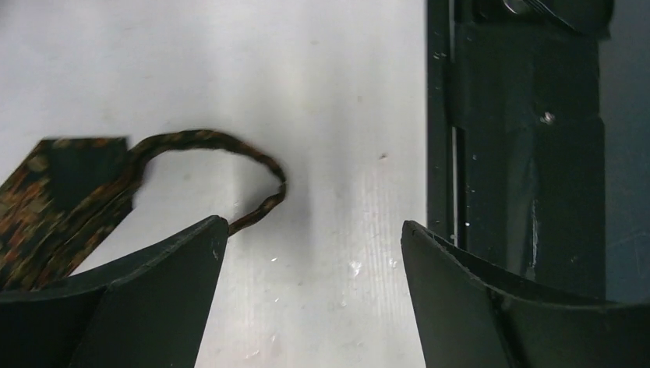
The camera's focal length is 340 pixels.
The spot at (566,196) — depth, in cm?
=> approximately 29.7 cm
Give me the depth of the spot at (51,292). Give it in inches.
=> approximately 2.6 in
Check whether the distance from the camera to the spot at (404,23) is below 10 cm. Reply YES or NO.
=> NO
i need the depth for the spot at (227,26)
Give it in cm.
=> approximately 26.5 cm
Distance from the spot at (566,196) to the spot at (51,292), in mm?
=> approximately 355 mm
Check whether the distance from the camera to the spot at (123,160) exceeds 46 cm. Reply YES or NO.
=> NO
